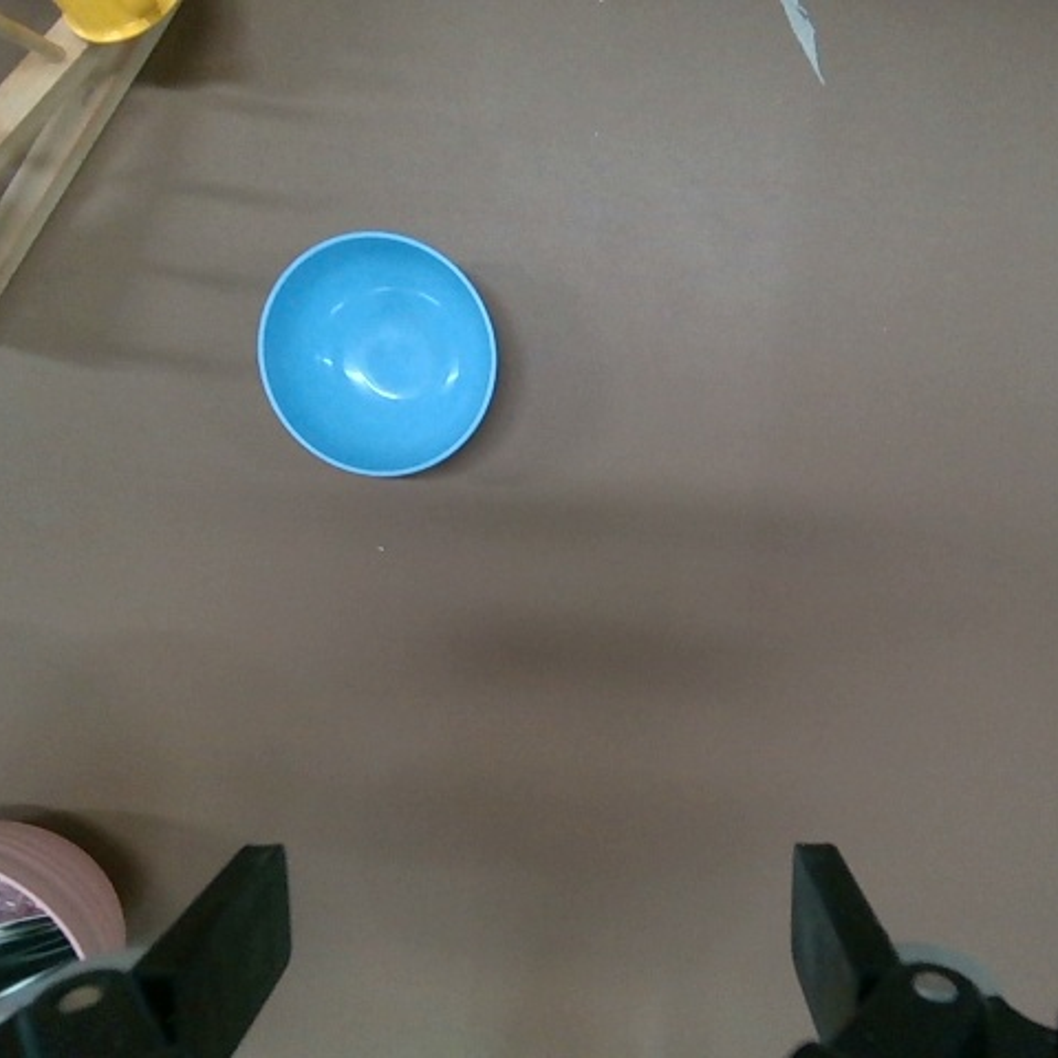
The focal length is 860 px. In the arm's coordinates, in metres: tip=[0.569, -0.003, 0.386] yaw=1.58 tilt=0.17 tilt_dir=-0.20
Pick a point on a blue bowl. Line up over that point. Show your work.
Blue bowl: at (378, 347)
Where the gripper would land: (603, 478)
Gap right in the image ≈ -0.135 m
Gap up in the image ≈ 0.086 m
Image right, in the arm's axes = (cos(yaw), sin(yaw)) = (cos(1.58), sin(1.58)) = (-0.009, 1.000)
Image up, in the arm's axes = (-sin(yaw), cos(yaw)) = (-1.000, -0.009)
Move = gap right × image right + gap up × image up = -0.135 × (-0.009, 1.000) + 0.086 × (-1.000, -0.009) = (-0.085, -0.136) m
Goal = tip + move = (0.569, -0.003) + (-0.085, -0.136) = (0.484, -0.139) m
Distance to move = √((-0.085)² + (-0.136)²) = 0.160 m
Lined up to begin with (within 0.02 m)? 0.160 ≥ 0.02, so no
